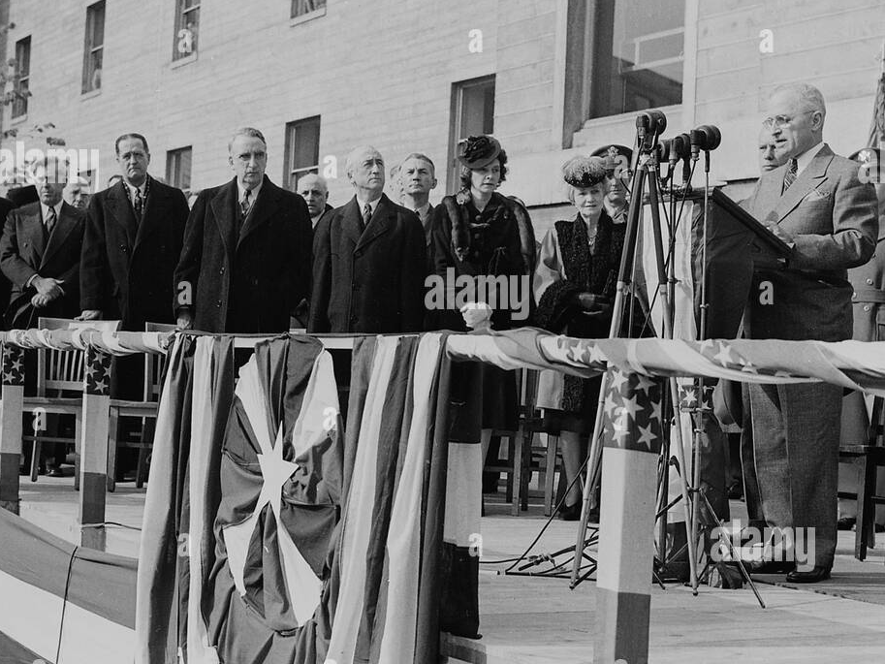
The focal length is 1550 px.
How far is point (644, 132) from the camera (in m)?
5.023
